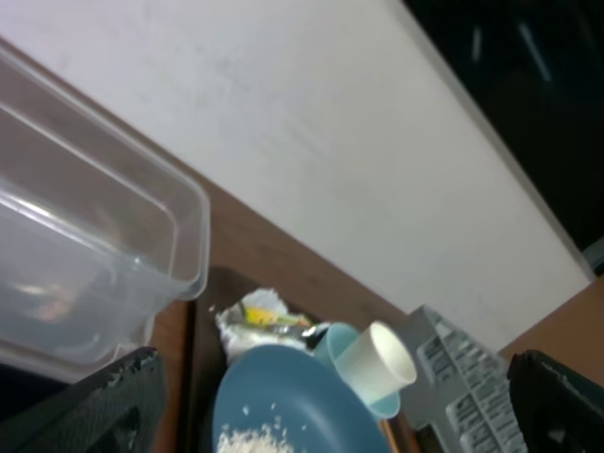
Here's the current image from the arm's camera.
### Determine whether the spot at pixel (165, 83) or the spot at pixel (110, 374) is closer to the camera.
The spot at pixel (110, 374).

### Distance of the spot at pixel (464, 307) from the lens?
~92.5 centimeters.

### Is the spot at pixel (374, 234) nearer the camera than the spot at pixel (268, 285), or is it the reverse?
The spot at pixel (268, 285).

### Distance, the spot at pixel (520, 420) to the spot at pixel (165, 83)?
~57.0 centimeters.

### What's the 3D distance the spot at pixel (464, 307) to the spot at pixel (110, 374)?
~95.3 centimeters.

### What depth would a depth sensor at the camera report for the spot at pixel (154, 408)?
~9.9 centimeters.

